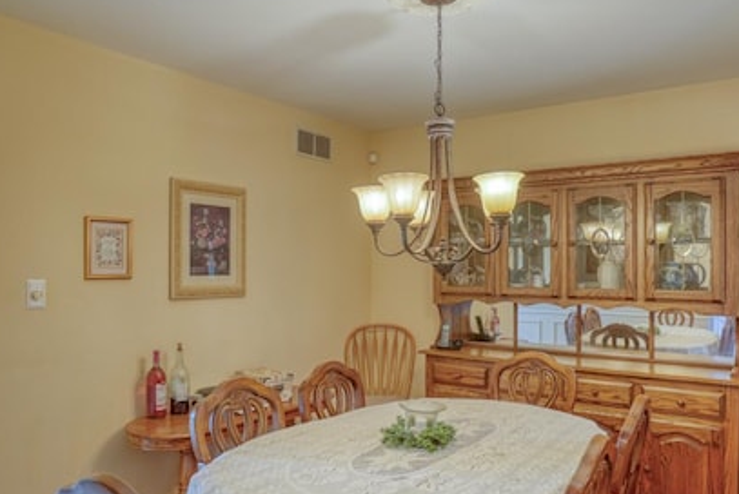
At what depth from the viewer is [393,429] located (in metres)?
2.10

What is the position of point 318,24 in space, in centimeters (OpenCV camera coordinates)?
(-22, -96, 261)

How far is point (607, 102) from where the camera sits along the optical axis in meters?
3.75

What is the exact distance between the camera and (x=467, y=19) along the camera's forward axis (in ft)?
8.36

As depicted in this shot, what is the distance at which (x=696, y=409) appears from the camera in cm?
297

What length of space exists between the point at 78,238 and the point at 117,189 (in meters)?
0.32

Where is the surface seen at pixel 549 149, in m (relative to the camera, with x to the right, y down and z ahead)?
(1.17, -0.63, 3.95)

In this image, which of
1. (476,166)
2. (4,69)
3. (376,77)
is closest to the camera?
(4,69)

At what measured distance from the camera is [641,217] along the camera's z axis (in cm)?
328

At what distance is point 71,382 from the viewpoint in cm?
268

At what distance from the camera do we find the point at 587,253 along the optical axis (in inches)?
137

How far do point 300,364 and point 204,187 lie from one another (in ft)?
4.54

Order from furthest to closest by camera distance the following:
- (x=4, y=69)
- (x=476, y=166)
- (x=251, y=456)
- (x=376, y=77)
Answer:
(x=476, y=166) → (x=376, y=77) → (x=4, y=69) → (x=251, y=456)

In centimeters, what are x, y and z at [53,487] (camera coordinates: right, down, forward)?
(-144, 109, 259)

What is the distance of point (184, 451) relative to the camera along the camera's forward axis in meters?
2.70

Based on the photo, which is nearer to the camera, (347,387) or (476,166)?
(347,387)

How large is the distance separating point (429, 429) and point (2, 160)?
207 cm

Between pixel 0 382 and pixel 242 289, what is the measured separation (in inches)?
55.4

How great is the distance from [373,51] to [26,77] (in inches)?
61.5

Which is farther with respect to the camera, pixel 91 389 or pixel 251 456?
pixel 91 389

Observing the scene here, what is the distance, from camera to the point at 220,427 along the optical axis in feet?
7.09

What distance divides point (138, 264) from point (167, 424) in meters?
0.82

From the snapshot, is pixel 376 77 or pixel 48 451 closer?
pixel 48 451
